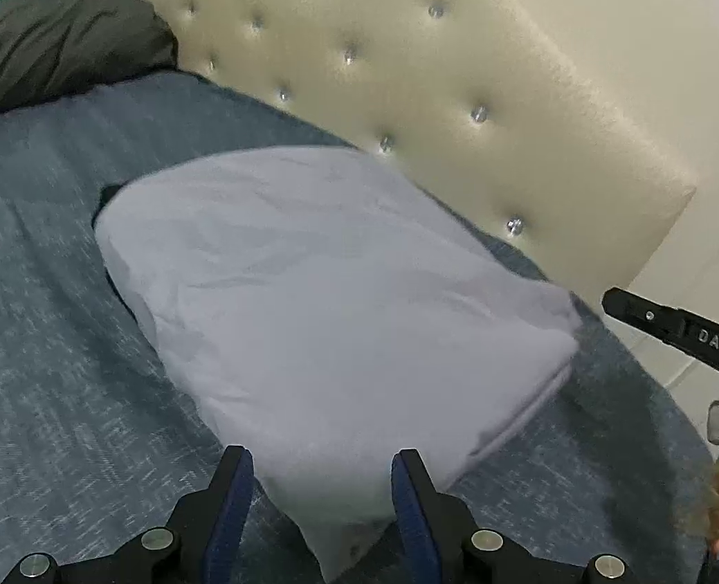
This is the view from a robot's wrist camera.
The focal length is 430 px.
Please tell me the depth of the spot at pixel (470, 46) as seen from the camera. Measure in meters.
~0.440 m
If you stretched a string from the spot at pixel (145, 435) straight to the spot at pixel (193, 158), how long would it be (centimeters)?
~36.7 cm
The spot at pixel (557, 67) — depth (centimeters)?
~39.4 cm
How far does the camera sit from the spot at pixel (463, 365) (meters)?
~0.233 m
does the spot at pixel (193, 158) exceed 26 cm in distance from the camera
yep
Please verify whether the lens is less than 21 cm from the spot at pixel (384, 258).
nope
